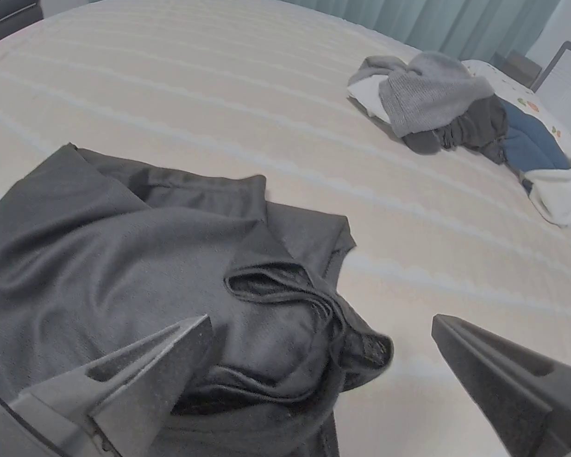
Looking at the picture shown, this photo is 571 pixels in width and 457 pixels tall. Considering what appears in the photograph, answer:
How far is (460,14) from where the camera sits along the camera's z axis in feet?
2.59

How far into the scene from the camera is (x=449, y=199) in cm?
25.1

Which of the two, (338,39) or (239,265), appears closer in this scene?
(239,265)

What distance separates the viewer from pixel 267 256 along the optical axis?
15.3cm

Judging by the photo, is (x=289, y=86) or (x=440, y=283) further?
(x=289, y=86)

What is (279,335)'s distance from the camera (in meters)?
0.13

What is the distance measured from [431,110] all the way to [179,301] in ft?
1.10

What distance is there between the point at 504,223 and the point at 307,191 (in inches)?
11.09

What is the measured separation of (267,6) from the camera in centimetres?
69.7

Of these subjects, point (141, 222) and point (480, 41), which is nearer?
point (141, 222)

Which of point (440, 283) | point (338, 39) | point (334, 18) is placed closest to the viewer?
point (440, 283)

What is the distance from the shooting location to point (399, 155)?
0.28 m

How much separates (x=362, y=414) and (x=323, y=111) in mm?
326

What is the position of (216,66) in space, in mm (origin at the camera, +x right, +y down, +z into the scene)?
(-115, -250, 325)

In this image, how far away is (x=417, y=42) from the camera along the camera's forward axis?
1008 mm

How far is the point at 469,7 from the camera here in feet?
2.42

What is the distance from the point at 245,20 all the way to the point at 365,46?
356mm

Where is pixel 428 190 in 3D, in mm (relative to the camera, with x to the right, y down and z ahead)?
(170, -44, 252)

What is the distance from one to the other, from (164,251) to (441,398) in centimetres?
21.7

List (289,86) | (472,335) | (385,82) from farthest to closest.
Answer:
(289,86)
(385,82)
(472,335)

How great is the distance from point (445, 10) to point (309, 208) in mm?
1545

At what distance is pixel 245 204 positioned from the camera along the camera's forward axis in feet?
0.60

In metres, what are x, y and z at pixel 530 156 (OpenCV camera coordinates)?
(0.437, -0.120, 0.283)
